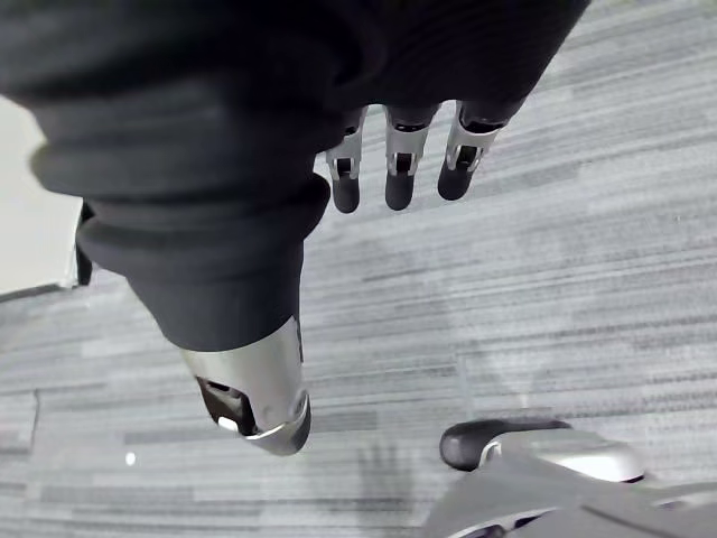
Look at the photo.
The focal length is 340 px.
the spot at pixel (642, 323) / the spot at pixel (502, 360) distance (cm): 20.4
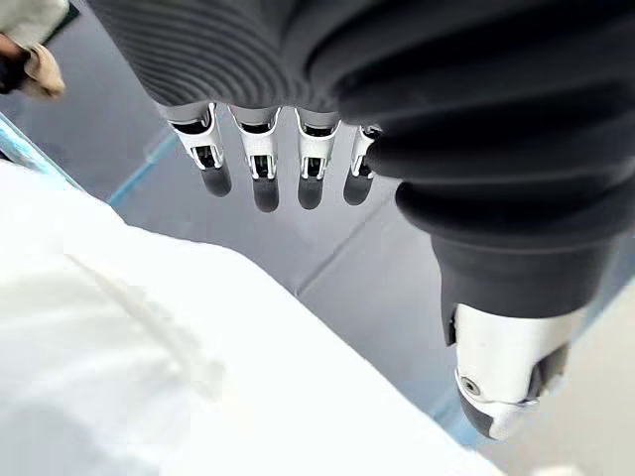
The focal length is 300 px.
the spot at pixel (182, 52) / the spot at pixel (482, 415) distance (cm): 12.9
